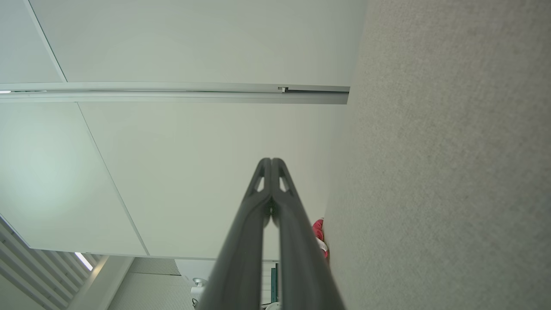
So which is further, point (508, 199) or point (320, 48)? point (320, 48)
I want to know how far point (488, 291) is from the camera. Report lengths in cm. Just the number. 13.5
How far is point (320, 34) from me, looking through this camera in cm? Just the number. 61.9
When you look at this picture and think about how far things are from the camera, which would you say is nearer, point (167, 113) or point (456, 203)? point (456, 203)
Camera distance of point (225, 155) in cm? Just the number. 87.2
